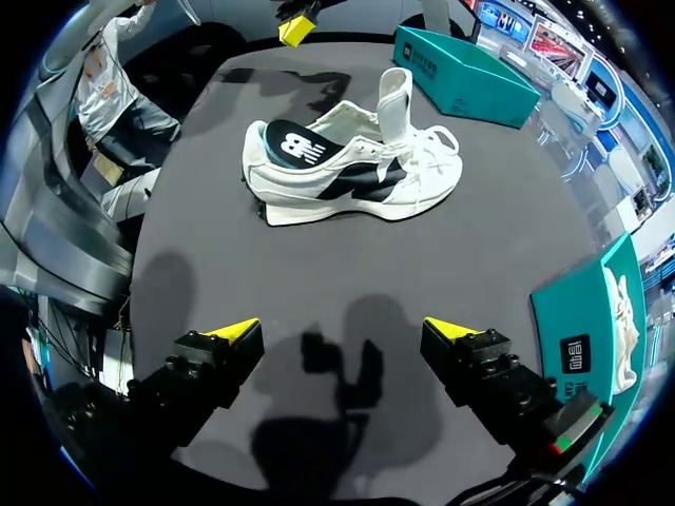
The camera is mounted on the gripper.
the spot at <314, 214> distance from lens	27.2 cm
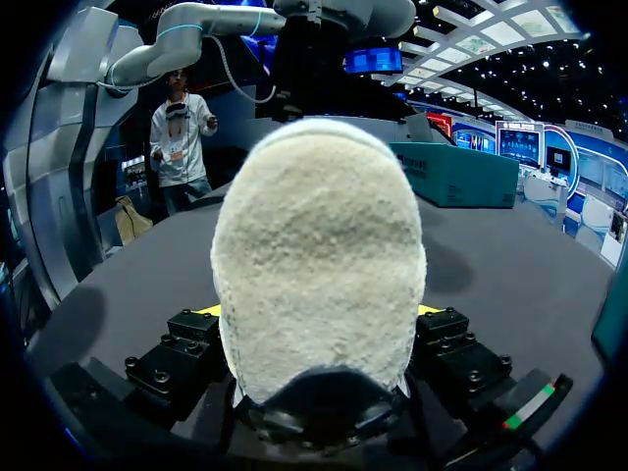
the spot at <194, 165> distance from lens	131.2 cm
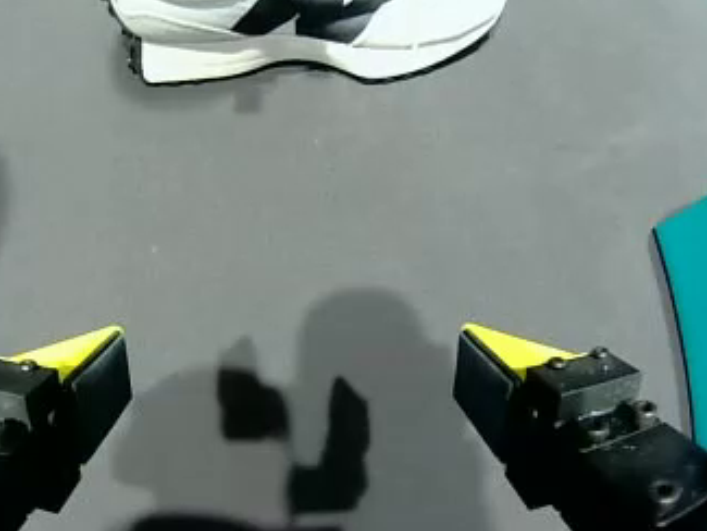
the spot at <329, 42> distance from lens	27.6 cm
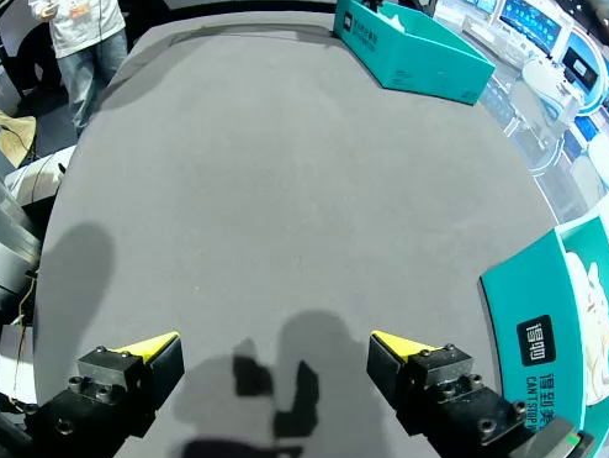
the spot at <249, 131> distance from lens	36.7 cm
